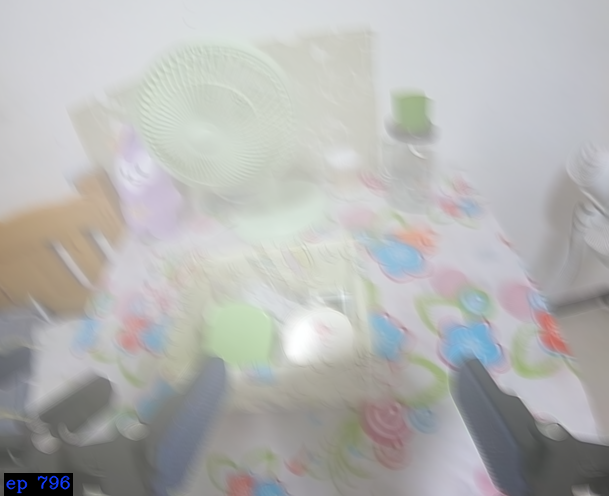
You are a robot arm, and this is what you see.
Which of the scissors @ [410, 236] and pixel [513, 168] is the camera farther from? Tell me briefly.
I'd go with pixel [513, 168].
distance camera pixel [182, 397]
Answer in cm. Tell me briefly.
Around 8.3 cm.
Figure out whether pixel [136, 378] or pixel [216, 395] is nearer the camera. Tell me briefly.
Pixel [216, 395] is closer.
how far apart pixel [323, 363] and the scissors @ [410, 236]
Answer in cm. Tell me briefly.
Straight line: 29.4 cm.
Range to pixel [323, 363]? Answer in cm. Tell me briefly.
Around 25.7 cm.
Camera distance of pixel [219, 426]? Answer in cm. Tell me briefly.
The depth is 32.5 cm.
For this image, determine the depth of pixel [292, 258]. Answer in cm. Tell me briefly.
38.1 cm from the camera.
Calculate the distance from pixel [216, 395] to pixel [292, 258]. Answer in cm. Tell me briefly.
Somewhere around 28.7 cm.
